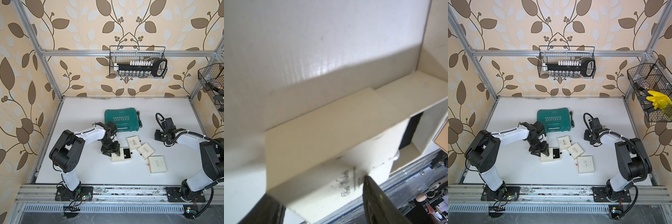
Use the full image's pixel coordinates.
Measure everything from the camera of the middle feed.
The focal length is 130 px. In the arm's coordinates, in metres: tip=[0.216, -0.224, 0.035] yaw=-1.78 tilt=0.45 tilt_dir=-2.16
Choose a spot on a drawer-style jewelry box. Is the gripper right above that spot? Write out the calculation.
Drawer-style jewelry box: at (320, 135)
Where the gripper would land: (324, 181)
Error right in the picture: about -0.002 m
Error up in the picture: about 0.048 m
Picture right, in the arm's axes = (cos(yaw), sin(yaw)) = (cos(-1.78), sin(-1.78)) = (-0.208, -0.978)
Picture up, in the arm's axes = (-sin(yaw), cos(yaw)) = (0.978, -0.208)
Move = error right * picture right + error up * picture up = -0.002 * (-0.208, -0.978) + 0.048 * (0.978, -0.208) = (0.047, -0.008) m
Goal = tip + move = (0.216, -0.224) + (0.047, -0.008) = (0.263, -0.232) m
Length of the move = sqrt(0.047^2 + (-0.008)^2) = 0.048 m
Lined up (within 0.02 m)? 0.048 >= 0.02, so no
